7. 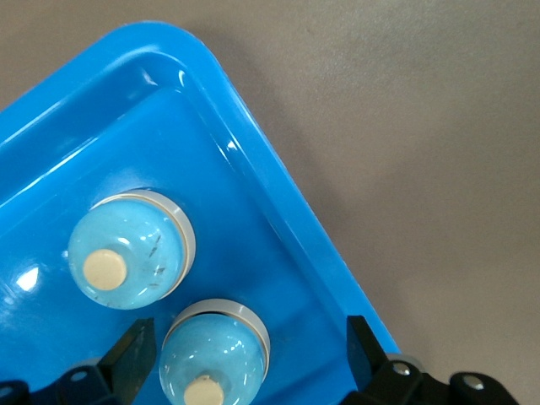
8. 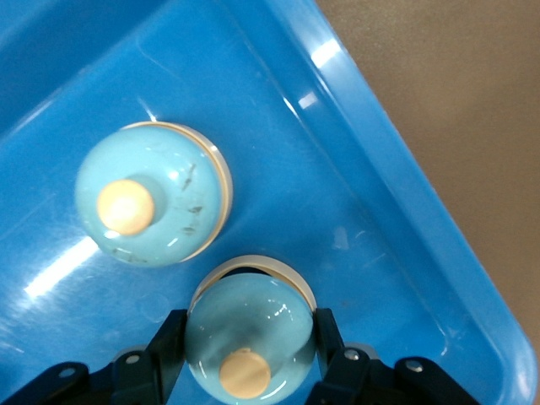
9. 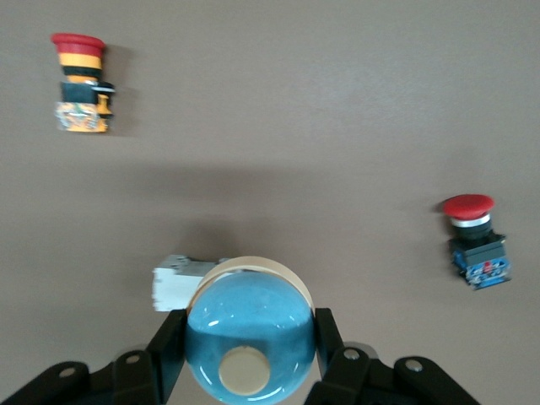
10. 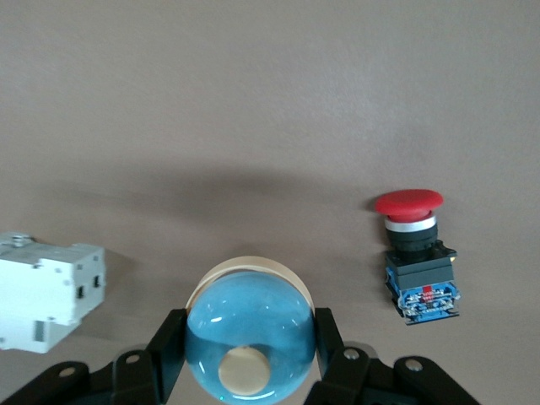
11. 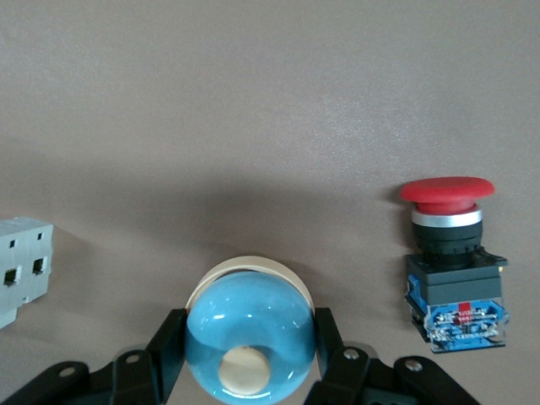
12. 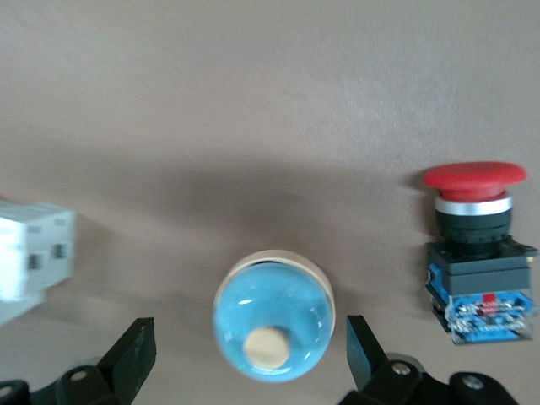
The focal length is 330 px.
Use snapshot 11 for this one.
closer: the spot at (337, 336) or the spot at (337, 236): the spot at (337, 336)
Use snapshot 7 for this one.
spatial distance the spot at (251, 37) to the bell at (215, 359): 0.171 meters
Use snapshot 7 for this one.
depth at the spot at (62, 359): 0.210 meters
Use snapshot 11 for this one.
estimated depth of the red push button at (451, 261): 0.147 meters
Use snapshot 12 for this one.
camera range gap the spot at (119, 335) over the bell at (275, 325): 0.056 meters
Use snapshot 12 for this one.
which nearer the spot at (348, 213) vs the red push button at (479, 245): the red push button at (479, 245)
